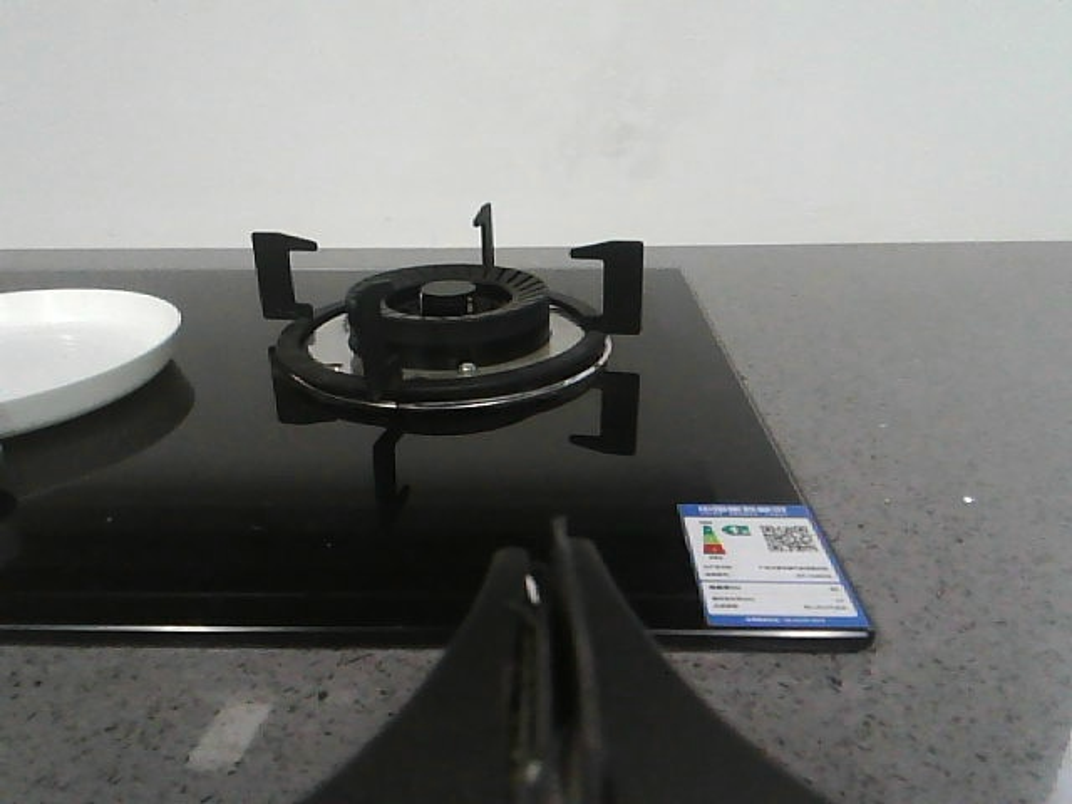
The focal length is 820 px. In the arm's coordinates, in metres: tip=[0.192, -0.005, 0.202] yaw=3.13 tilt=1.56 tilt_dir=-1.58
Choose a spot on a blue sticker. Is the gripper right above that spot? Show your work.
Blue sticker: pixel (774, 568)
Going straight down, the gripper lands: below the image
Offset right in the image ≈ 0.070 m
Offset up in the image ≈ 0.127 m
Image right, in the arm's axes = (cos(yaw), sin(yaw)) = (cos(3.13), sin(3.13)) = (-1.000, 0.012)
Image up, in the arm's axes = (-sin(yaw), cos(yaw)) = (-0.012, -1.000)
Move = offset right × image right + offset up × image up = 0.070 × (-1.000, 0.012) + 0.127 × (-0.012, -1.000) = (-0.072, -0.126) m
New position = tip + move = (0.192, -0.005) + (-0.072, -0.126) = (0.120, -0.131) m
Distance to move = √((-0.072)² + (-0.126)²) = 0.145 m
Lined up (within 0.02 m)? 0.145 ≥ 0.02, so no
